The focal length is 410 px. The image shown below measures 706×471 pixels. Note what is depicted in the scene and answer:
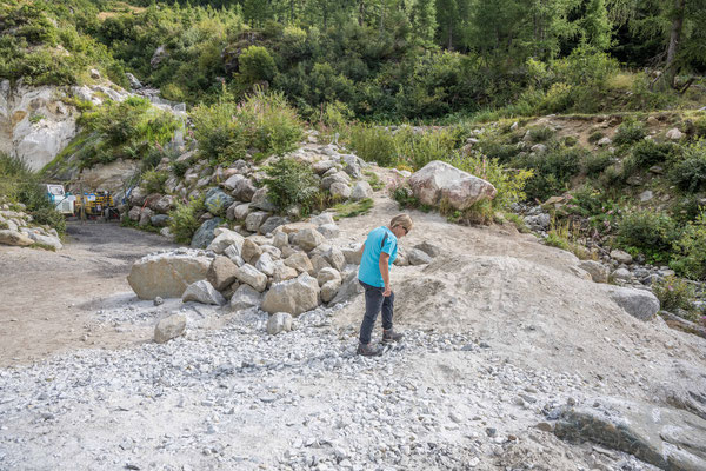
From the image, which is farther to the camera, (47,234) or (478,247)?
(47,234)

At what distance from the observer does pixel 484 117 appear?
1734cm

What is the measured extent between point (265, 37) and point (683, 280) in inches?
1197

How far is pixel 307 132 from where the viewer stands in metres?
13.0

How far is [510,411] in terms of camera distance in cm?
285

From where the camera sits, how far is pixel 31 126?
592 inches

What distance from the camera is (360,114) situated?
78.8 ft

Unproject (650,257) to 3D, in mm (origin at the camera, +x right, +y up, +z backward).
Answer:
(5538, -406, -7566)

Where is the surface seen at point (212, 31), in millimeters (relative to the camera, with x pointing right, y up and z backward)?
(-12221, 17744, -35281)

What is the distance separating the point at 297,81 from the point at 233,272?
2195 cm

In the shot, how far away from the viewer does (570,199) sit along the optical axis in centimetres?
976

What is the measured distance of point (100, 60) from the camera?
1952 centimetres

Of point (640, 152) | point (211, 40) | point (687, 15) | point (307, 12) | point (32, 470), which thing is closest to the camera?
point (32, 470)

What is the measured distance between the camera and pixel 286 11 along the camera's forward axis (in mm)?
40375

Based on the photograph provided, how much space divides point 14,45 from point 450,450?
2161 cm

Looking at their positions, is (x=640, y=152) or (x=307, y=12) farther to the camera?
(x=307, y=12)

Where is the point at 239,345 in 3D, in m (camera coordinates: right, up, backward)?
(-1.15, -1.11, -4.11)

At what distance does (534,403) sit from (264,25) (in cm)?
3485

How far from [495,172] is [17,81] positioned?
18.1 metres

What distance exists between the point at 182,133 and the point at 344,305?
11926mm

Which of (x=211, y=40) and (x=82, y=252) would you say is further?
(x=211, y=40)

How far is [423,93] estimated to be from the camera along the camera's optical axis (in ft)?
73.1

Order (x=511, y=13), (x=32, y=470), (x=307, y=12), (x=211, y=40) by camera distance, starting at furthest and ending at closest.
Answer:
(x=307, y=12)
(x=211, y=40)
(x=511, y=13)
(x=32, y=470)
